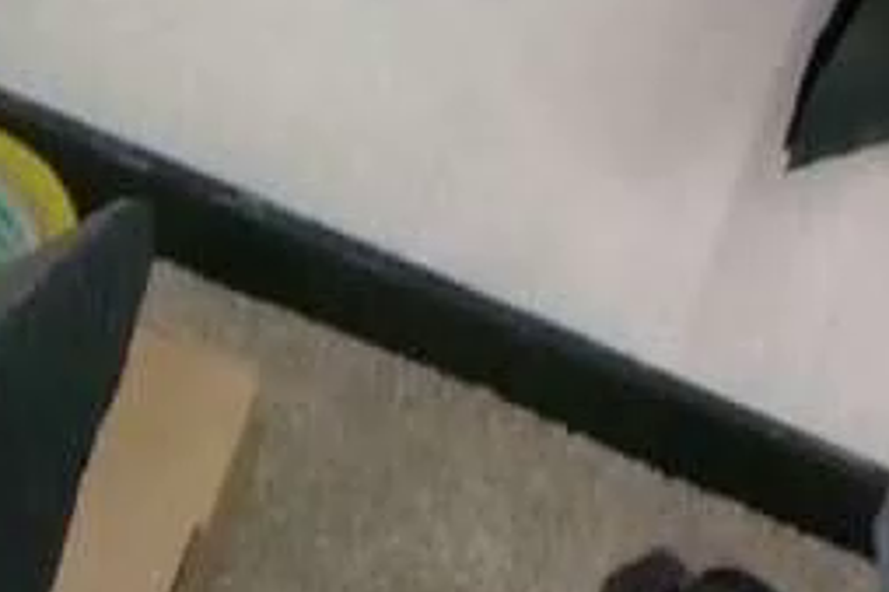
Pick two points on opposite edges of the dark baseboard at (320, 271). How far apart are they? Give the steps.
Real size ≈ 4.6 cm
Opposite edges: (302, 314), (337, 234)
Size in pixels = √((337 − 302)² + (314 − 234)²) = 87 px
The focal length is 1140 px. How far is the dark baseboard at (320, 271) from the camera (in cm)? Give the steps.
Depth = focal length × real size ÷ size in pixels = 1140 × 4.6 ÷ 87 = 60.3 cm
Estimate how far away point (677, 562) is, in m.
0.615
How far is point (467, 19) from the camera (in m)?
0.511
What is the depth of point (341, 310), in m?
0.621
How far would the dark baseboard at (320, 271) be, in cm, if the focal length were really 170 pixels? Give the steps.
Depth = focal length × real size ÷ size in pixels = 170 × 4.6 ÷ 87 = 9.0 cm
